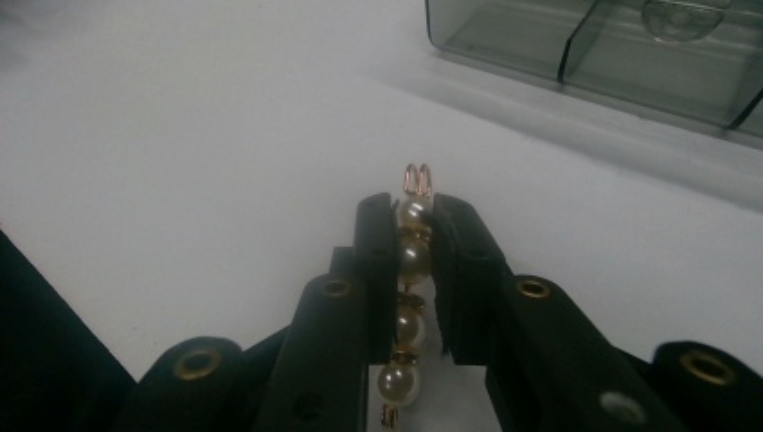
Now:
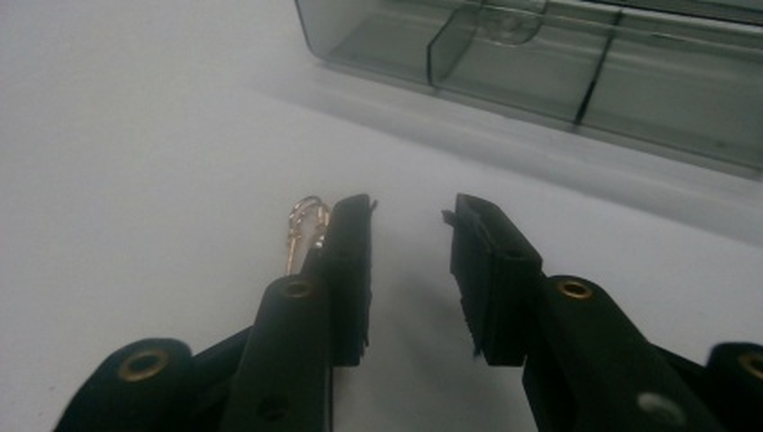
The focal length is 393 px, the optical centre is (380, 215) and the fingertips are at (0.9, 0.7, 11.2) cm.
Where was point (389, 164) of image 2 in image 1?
[513, 161]
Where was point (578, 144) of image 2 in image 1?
[728, 151]
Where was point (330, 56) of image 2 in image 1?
[446, 46]
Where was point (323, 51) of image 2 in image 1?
[440, 39]
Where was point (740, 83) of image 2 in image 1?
out of view
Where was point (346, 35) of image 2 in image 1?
[461, 24]
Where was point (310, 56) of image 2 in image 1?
[426, 44]
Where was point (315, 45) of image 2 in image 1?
[434, 33]
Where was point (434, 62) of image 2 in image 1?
[569, 56]
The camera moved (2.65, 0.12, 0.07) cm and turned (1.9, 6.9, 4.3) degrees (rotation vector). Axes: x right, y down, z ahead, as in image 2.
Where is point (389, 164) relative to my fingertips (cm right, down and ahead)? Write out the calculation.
Same point in image 1: (513, 161)
Lens distortion: small
Without the rotation = (513, 161) rotated by (-1.9, -6.9, -4.3) degrees = (458, 168)
Disparity in x = 458 - 389 = 69 px
Pixels from centre = 458 - 380 = 78 px
Depth = (focal length * move right - pixels from centre * move ahead) / disparity = (393 * 2.65 - 78 * 0.07) / 69 = (1041.45 - 5.46) / 69 = 1035.99 / 69 = 15.0 cm
Right of the camera = (x - centre x) * depth / focal length = (389 - 380) * 15.0 / 393 = 0.3 cm
Down from the camera = (y - centre y) * depth / focal length = (164 - 215) * 15.0 / 393 = -1.9 cm
Offset = (right, down, depth) - fingertips = (0.3, -1.9, 15.0) - (0.9, 0.7, 11.2) = (-0.6, -2.6, 3.8) cm
Is that point where the fingertips would close? no
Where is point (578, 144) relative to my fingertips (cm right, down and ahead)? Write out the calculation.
Same point in image 1: (728, 151)
Lens distortion: small
Without the rotation = (728, 151) rotated by (-1.9, -6.9, -4.3) degrees = (645, 148)
Disparity in x = 645 - 578 = 67 px
Pixels from centre = 645 - 380 = 265 px
Depth = (focal length * move right - pixels from centre * move ahead) / disparity = (393 * 2.65 - 265 * 0.07) / 67 = (1041.45 - 18.55) / 67 = 1022.9 / 67 = 15.3 cm
Right of the camera = (x - centre x) * depth / focal length = (578 - 380) * 15.3 / 393 = 7.7 cm
Down from the camera = (y - centre y) * depth / focal length = (144 - 215) * 15.3 / 393 = -2.8 cm
Offset = (right, down, depth) - fingertips = (7.7, -2.8, 15.3) - (0.9, 0.7, 11.2) = (6.8, -3.5, 4.1) cm
Is that point where the fingertips would close? no
